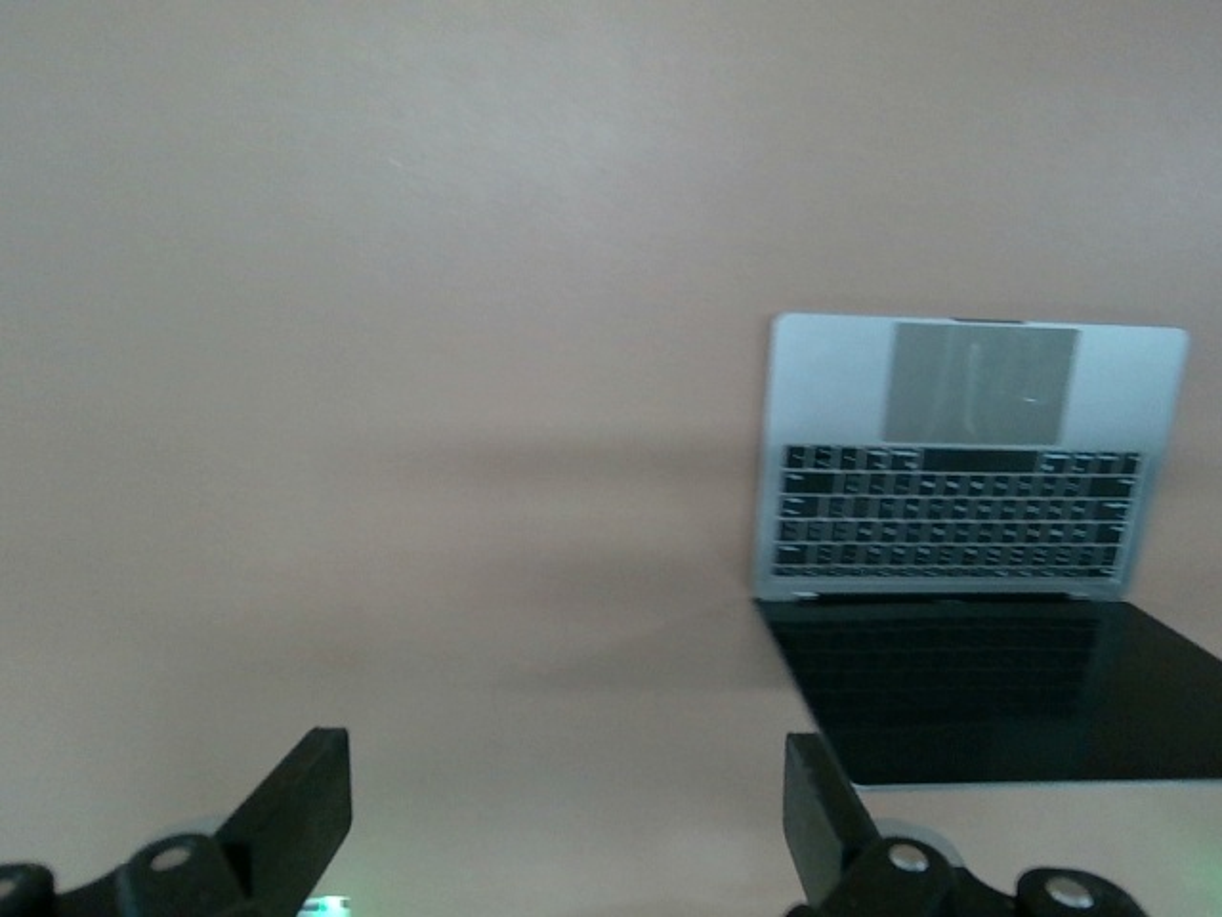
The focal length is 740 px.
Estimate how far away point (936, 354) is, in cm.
51.7
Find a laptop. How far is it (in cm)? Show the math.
Location: (961, 467)
Endpoints: (757, 549), (1138, 549)
Size in the image = 1138 − 757 = 381 px
Physical size ≈ 30.0 cm
Distance = focal length × physical size / size in the image = 740 × 30.0 / 381 = 58.3 cm
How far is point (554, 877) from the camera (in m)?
0.61
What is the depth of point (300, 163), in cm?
46.1
